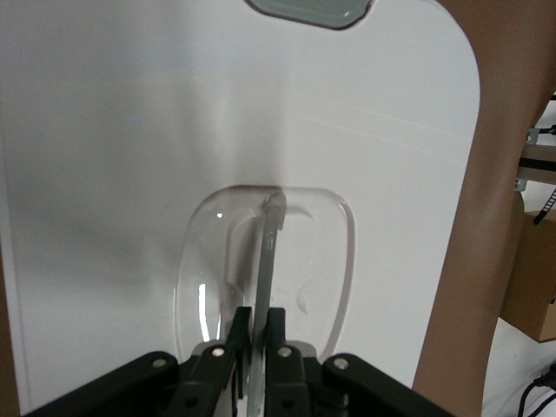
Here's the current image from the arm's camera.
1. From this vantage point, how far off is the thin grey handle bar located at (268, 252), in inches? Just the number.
6.5
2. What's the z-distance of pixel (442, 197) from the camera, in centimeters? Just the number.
20.2
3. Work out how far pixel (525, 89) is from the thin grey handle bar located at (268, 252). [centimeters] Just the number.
39.5
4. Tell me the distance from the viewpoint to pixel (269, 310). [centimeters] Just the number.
15.7
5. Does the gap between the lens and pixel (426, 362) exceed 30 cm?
Yes
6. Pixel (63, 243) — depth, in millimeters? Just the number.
141
